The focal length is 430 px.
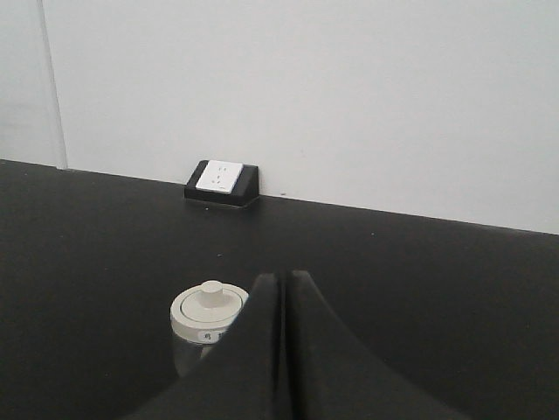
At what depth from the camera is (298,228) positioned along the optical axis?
81.9 cm

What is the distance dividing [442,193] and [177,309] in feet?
2.01

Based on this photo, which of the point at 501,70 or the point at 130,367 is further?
the point at 501,70

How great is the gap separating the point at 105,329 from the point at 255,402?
1.739 ft

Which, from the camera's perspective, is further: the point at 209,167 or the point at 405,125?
the point at 209,167

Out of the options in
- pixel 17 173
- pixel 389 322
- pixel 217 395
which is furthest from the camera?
pixel 17 173

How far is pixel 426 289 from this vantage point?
62.6cm

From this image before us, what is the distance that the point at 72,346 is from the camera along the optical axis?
50.2cm

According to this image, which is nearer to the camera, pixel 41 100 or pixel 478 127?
pixel 478 127

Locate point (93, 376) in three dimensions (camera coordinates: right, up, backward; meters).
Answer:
(-0.195, -0.191, -0.459)

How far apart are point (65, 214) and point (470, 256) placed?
76.6 centimetres

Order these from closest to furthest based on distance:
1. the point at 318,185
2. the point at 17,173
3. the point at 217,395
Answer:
1. the point at 217,395
2. the point at 318,185
3. the point at 17,173

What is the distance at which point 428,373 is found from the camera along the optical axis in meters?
0.47

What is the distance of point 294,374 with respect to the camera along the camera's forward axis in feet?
0.28

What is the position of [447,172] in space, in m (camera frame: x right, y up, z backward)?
(0.327, 0.044, -0.844)

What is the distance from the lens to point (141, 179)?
110.2cm

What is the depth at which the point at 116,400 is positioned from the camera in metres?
0.43

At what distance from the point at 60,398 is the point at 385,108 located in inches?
27.56

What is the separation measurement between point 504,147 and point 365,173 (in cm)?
25.8

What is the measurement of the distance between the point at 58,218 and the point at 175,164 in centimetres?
30.1

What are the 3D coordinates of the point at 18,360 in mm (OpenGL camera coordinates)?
(-287, -183, -480)

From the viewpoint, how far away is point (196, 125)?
1011 millimetres

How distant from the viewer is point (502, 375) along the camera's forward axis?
1.530ft
